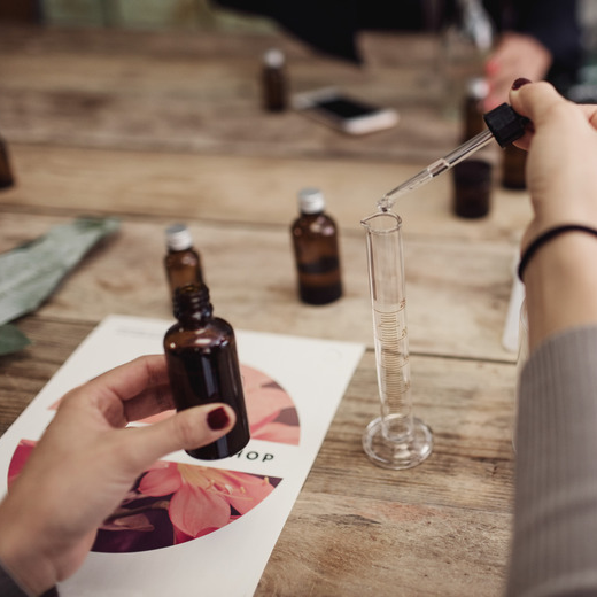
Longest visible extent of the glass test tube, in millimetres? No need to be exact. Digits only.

151

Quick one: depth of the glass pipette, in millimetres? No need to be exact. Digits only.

575

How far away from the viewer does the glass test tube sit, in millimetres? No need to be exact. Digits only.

631

